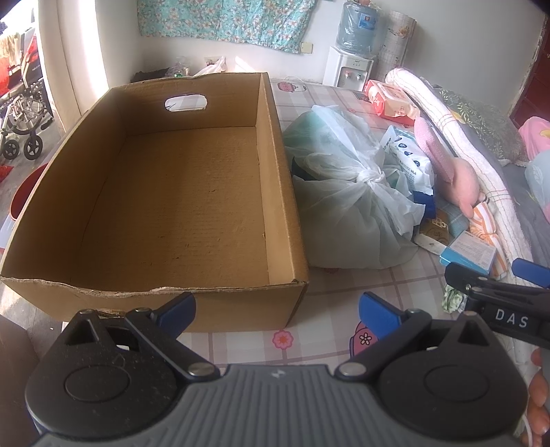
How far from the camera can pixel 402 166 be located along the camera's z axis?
1.049ft

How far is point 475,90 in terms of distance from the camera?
1.66 metres

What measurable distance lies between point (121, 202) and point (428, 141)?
462mm

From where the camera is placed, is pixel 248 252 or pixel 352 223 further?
pixel 248 252

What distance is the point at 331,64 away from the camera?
1.56 meters

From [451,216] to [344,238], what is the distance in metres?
0.24

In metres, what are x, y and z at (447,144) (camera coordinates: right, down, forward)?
(0.400, -0.215, 0.483)

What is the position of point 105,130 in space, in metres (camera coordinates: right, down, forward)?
(-0.292, -0.177, 0.332)

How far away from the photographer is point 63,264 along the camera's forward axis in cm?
24.0

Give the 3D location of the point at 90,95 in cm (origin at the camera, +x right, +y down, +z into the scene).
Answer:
(-120.4, -89.2, 112.5)

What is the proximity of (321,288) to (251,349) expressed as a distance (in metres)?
0.10

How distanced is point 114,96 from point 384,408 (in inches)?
20.88

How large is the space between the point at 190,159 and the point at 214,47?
1.72 m

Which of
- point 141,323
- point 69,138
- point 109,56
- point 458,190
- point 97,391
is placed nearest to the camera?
point 97,391

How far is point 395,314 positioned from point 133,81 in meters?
2.04

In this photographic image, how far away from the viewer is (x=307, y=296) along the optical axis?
0.27 meters

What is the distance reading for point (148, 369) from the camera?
5.5cm

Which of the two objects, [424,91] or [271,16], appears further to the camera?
[271,16]

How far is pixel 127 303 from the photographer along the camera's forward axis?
146 mm

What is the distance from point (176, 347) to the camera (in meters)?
0.07

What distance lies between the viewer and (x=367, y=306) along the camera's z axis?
0.392 ft

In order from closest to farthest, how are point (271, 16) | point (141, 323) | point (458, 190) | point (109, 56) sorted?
point (141, 323), point (458, 190), point (109, 56), point (271, 16)

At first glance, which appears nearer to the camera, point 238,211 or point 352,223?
point 352,223
